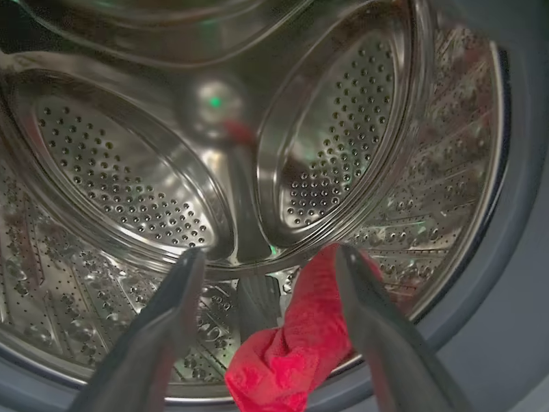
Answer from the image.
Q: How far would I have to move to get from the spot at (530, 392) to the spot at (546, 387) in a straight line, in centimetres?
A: Approximately 0.6 cm
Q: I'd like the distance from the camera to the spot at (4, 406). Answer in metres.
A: Approximately 0.184 m
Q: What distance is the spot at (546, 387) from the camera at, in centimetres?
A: Approximately 12.1 cm
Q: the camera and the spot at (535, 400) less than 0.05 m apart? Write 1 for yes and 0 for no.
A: 0
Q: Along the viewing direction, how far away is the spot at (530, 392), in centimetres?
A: Approximately 12.4 cm
